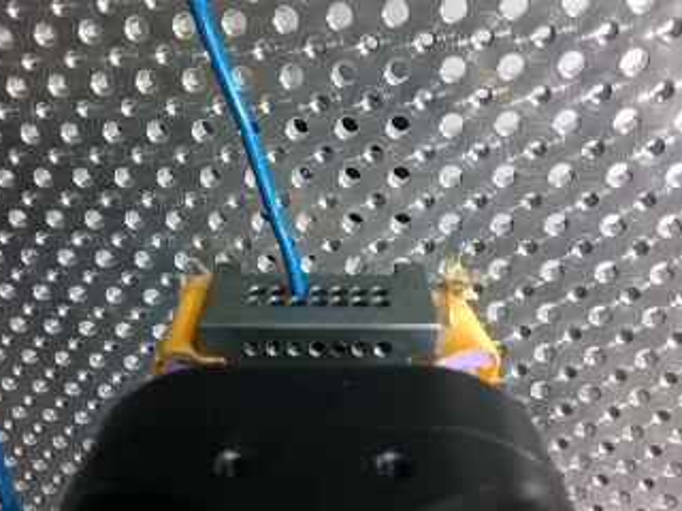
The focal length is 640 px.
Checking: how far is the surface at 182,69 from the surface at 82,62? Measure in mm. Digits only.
45
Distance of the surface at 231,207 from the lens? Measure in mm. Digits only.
277
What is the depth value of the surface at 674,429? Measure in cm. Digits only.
28.8
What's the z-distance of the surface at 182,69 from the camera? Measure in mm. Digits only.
252
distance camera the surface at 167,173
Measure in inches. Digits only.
10.9
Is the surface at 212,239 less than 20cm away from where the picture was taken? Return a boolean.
False
